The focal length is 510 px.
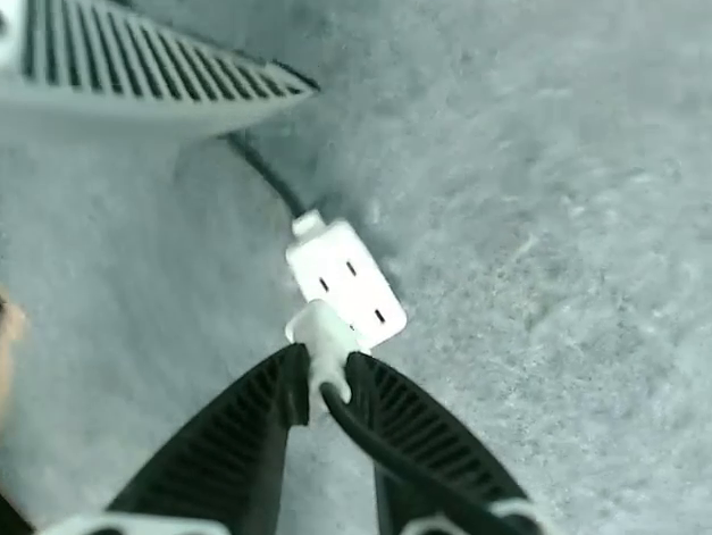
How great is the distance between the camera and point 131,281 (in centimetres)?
20.7

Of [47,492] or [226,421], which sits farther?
[47,492]

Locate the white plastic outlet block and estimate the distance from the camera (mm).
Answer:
(344, 278), 201 mm

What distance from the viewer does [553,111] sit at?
0.701 ft

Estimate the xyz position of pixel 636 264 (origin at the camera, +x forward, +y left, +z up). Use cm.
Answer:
(21.9, -12.1, 0.1)

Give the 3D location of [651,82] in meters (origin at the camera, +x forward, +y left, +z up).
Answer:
(0.217, -0.126, 0.079)

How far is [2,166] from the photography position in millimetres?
202

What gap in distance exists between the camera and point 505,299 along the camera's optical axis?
216 millimetres

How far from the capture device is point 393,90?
20.9 centimetres

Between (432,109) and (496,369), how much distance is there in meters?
0.11

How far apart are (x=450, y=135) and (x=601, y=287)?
0.09 meters

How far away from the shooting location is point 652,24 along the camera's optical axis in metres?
0.22

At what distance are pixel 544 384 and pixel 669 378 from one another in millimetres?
57

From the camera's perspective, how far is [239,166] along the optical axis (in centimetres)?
20.8

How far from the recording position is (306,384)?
0.12 metres

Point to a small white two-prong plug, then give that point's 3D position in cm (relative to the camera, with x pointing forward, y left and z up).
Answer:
(319, 335), at (13.5, 1.0, -1.8)

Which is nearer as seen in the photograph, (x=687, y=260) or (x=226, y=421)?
(x=226, y=421)

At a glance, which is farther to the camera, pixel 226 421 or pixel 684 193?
pixel 684 193

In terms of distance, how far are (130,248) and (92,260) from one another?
15 millimetres
